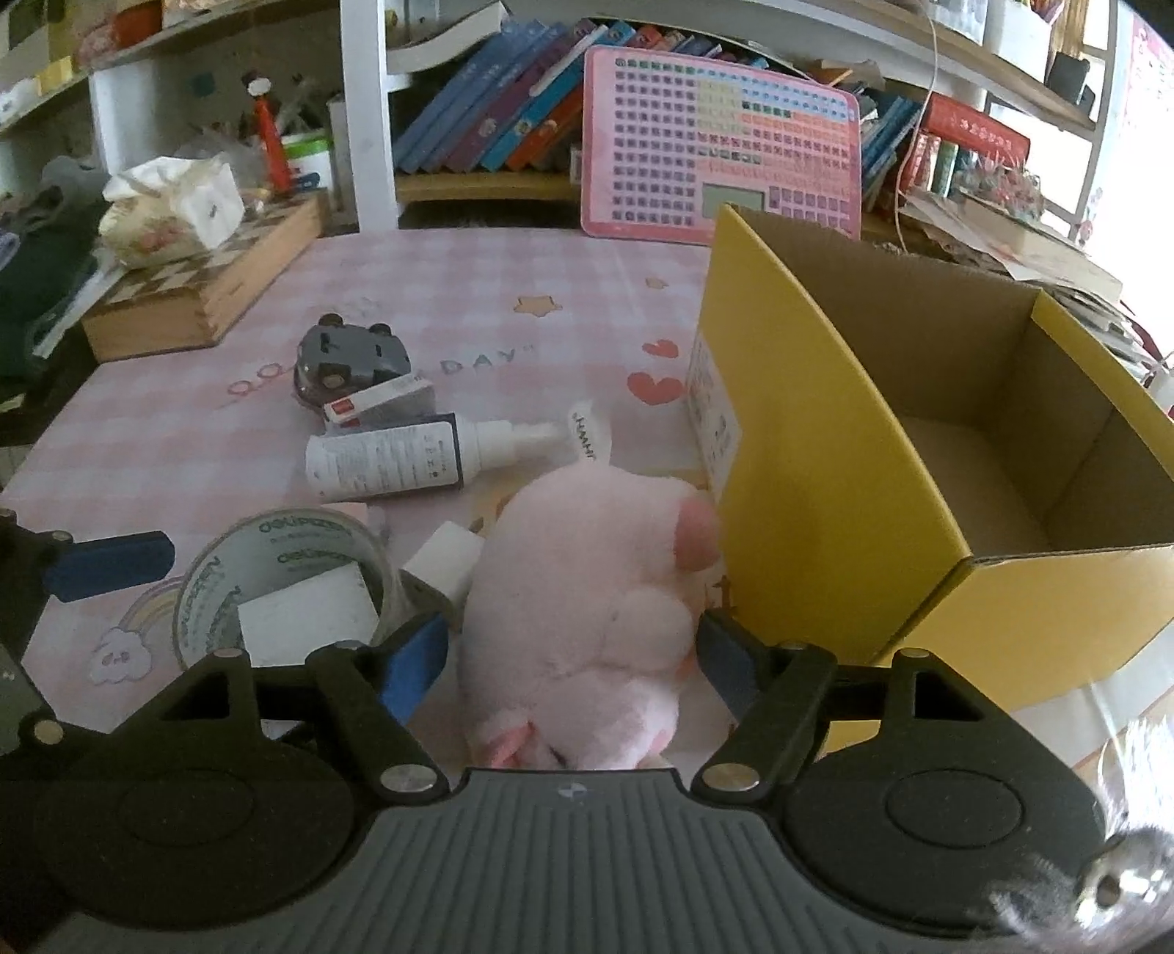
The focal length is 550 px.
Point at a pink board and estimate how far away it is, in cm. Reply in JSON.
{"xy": [682, 137], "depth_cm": 46.8}
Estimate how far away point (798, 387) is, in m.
0.16
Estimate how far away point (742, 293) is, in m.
0.21
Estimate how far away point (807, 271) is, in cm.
25.2
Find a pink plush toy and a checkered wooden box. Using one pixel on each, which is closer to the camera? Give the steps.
Pink plush toy: pixel (585, 604), depth ≈ 13.6 cm
Checkered wooden box: pixel (177, 306), depth ≈ 32.1 cm
Comparison: 13.6 < 32.1
Closer to the camera: pink plush toy
